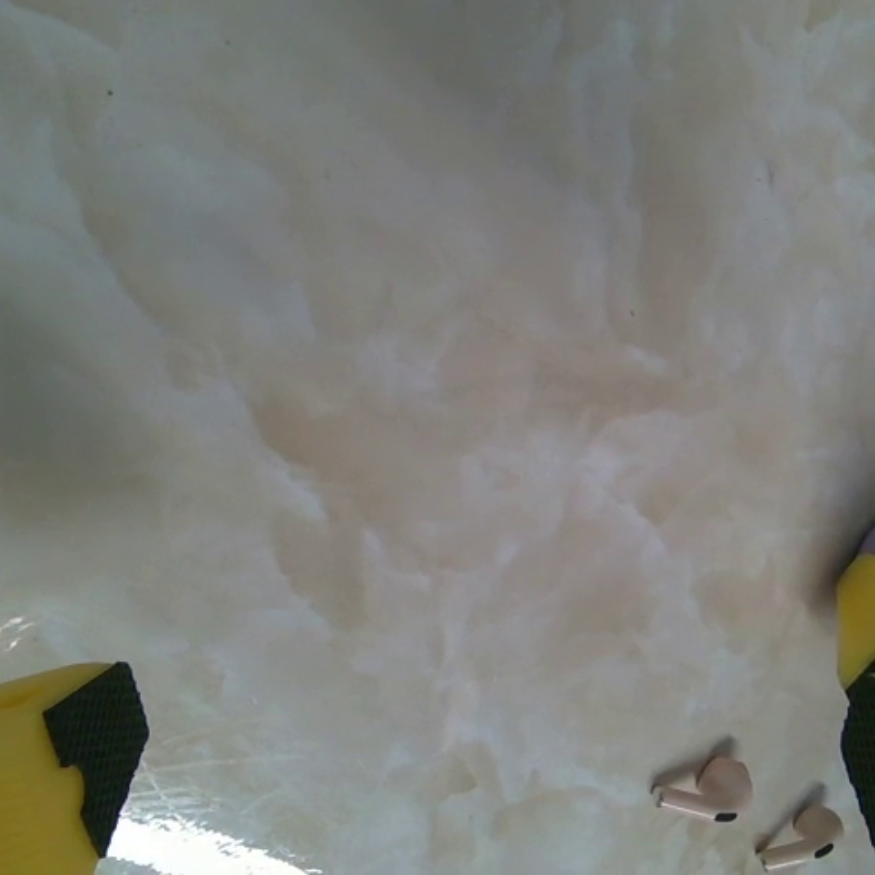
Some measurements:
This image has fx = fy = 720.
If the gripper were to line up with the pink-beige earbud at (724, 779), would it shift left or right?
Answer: right
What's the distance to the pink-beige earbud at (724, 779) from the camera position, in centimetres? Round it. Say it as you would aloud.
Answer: twenty-one centimetres
